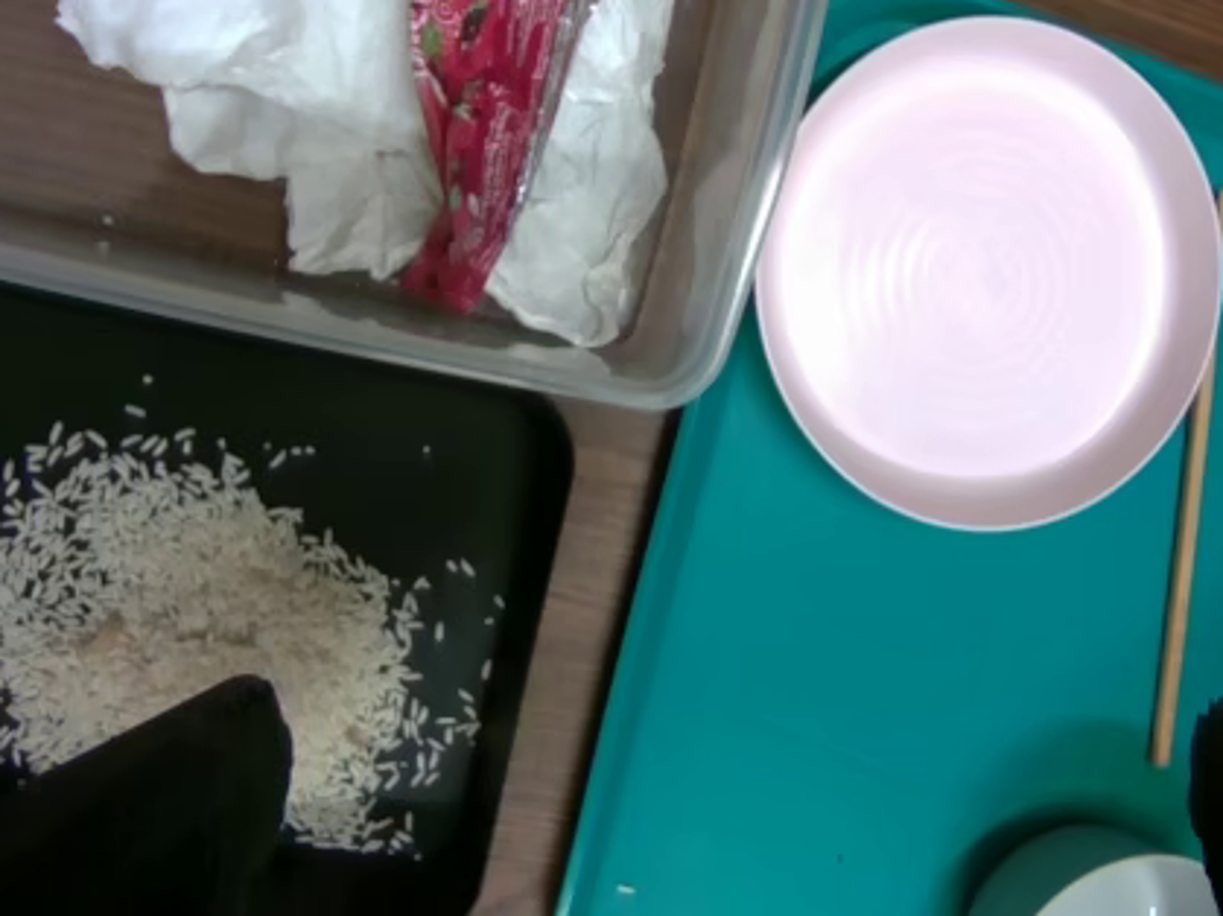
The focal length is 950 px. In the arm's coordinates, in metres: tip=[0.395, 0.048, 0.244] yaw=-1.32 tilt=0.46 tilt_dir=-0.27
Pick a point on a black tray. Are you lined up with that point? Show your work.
Black tray: at (45, 354)
Where the gripper would land: (573, 450)
Offset right in the image: about -0.163 m
Offset up in the image: about 0.033 m
Image right, in the arm's axes = (cos(yaw), sin(yaw)) = (cos(-1.32), sin(-1.32)) = (0.248, -0.969)
Image up, in the arm's axes = (-sin(yaw), cos(yaw)) = (0.969, 0.248)
Move = offset right * image right + offset up * image up = -0.163 * (0.248, -0.969) + 0.033 * (0.969, 0.248) = (-0.008, 0.166) m
New position = tip + move = (0.395, 0.048) + (-0.008, 0.166) = (0.387, 0.214) m
Length of the move = sqrt((-0.008)^2 + 0.166^2) = 0.166 m
Lined up (within 0.02 m)? 0.166 >= 0.02, so no
